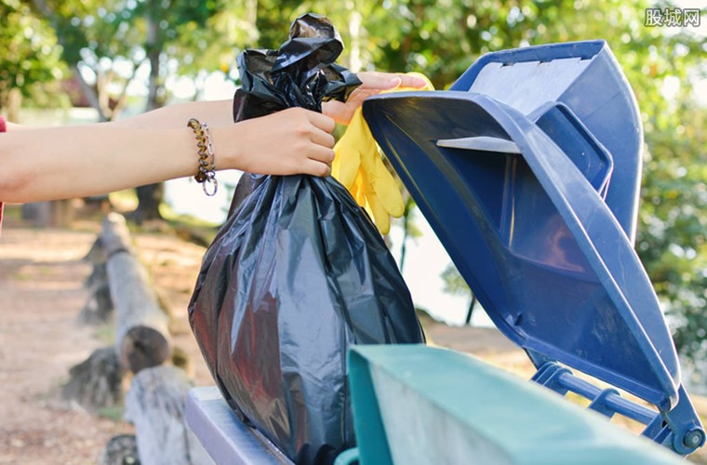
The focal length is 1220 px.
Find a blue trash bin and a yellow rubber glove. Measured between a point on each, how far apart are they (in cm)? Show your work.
Blue trash bin: at (547, 219), depth ≈ 157.0 cm
Yellow rubber glove: at (368, 169), depth ≈ 183.3 cm
Difference in the image plane ≈ 24.1 cm
Depth difference = 183.3 - 157.0 = 26.3 cm
Total distance = √(difference in the image plane² + depth difference²) = √(24.1² + 26.3²) = 35.7 cm
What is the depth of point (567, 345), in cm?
163.3
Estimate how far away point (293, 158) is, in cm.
162.1
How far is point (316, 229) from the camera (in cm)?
160.4
